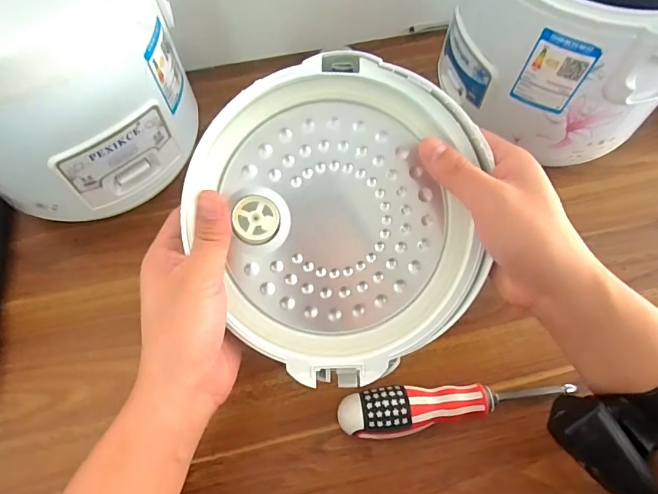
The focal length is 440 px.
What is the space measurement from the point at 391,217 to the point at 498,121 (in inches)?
7.08

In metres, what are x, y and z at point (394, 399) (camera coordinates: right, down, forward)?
(0.048, 0.112, 0.324)

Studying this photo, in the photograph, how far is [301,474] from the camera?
1.101ft

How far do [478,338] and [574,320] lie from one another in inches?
4.48

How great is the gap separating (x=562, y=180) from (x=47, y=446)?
0.539 meters

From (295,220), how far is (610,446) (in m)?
0.240

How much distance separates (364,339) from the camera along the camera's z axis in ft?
1.019

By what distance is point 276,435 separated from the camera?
0.346 meters

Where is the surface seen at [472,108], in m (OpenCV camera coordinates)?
(0.136, -0.132, 0.420)

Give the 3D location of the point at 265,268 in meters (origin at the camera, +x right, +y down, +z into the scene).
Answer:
(-0.044, 0.015, 0.305)

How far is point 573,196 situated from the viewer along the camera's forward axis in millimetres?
460

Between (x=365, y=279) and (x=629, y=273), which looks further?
(x=629, y=273)

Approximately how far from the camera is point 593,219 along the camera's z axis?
44.9cm

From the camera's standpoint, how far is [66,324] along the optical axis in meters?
0.388

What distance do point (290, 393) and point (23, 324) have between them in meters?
0.243

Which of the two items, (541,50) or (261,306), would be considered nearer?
(261,306)

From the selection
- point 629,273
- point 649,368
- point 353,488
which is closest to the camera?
point 649,368

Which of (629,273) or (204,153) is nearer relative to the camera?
(204,153)

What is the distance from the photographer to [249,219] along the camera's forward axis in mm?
301

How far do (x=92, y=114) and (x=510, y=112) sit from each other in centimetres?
34.6

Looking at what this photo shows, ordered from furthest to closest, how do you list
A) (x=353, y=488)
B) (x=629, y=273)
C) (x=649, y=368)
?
(x=629, y=273) > (x=353, y=488) > (x=649, y=368)

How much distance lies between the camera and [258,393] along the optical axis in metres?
0.360

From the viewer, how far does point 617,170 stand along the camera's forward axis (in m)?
0.469
